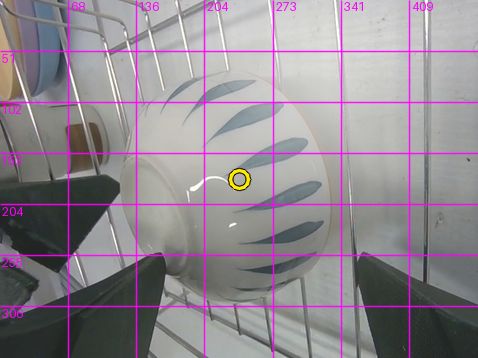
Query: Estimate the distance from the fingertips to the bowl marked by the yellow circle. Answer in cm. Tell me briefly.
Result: My estimate: 4.3 centimetres.
